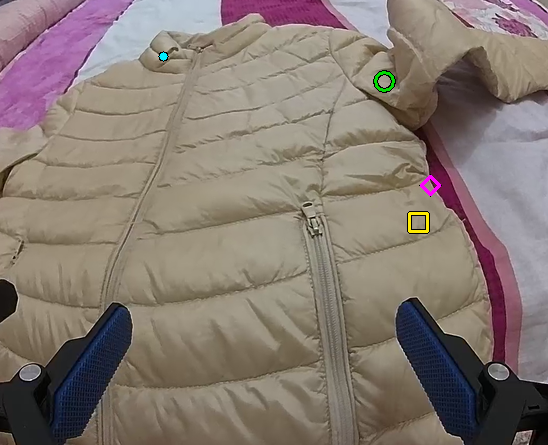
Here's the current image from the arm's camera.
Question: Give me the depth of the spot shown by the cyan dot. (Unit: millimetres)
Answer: 376 millimetres or so.

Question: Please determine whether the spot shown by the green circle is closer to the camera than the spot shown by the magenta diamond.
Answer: No.

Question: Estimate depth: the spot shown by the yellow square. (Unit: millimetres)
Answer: Looks like 179 millimetres.

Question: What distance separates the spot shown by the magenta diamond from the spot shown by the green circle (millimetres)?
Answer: Around 115 millimetres.

